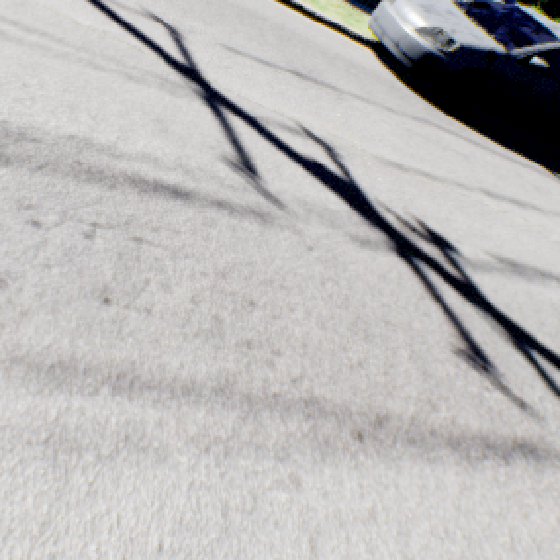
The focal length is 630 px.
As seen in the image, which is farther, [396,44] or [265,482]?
[396,44]

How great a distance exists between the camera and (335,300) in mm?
3531

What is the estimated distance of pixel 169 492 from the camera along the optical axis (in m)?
2.08

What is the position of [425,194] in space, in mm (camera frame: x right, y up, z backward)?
(1243, 775, -5697)

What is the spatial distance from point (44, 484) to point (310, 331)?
1584 mm

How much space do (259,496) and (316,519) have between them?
222 millimetres

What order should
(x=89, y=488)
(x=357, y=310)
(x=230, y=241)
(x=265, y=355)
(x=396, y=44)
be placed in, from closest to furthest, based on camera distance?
(x=89, y=488)
(x=265, y=355)
(x=230, y=241)
(x=357, y=310)
(x=396, y=44)

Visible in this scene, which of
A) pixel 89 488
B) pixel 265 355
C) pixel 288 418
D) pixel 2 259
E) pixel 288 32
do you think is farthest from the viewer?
pixel 288 32

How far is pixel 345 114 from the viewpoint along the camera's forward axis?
245 inches

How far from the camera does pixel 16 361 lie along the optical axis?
2.04 meters

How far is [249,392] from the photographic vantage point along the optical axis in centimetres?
261

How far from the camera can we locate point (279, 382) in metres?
2.75

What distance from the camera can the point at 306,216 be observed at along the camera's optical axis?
4.06 metres

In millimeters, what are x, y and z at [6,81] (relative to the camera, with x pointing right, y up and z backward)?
(-1500, 1076, -3140)

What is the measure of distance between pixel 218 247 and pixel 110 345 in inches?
39.6

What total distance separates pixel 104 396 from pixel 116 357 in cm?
18

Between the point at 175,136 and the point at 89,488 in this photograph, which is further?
the point at 175,136

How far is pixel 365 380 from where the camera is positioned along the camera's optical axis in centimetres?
316

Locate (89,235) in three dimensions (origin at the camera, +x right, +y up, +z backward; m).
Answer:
(-0.84, 0.19, -2.67)

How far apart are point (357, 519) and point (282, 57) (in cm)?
523

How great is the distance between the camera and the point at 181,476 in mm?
2147

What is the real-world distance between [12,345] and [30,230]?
600mm

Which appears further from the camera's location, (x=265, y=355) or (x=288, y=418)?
(x=265, y=355)
